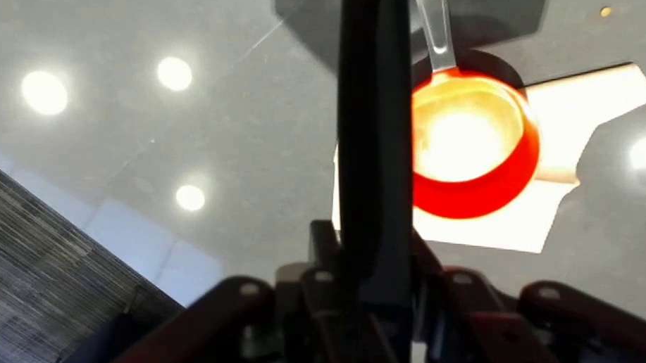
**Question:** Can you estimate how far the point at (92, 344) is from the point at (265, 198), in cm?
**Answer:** Roughly 176 centimeters.

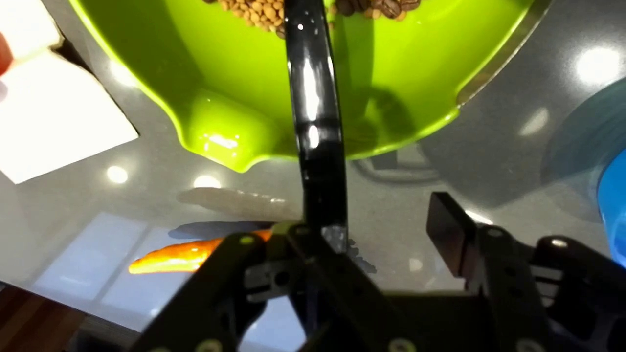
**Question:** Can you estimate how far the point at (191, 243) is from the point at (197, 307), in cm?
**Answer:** Roughly 23 centimeters.

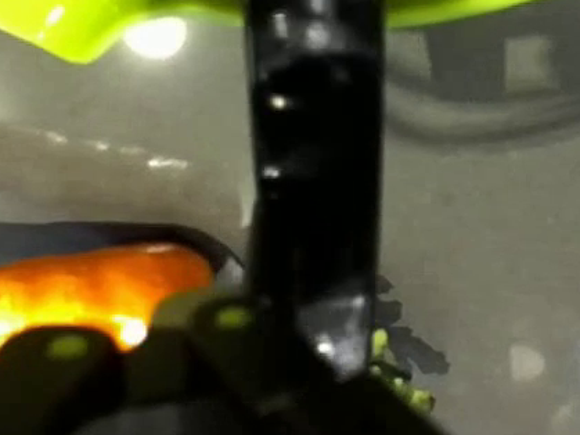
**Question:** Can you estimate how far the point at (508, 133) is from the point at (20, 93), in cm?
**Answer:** Roughly 14 centimeters.

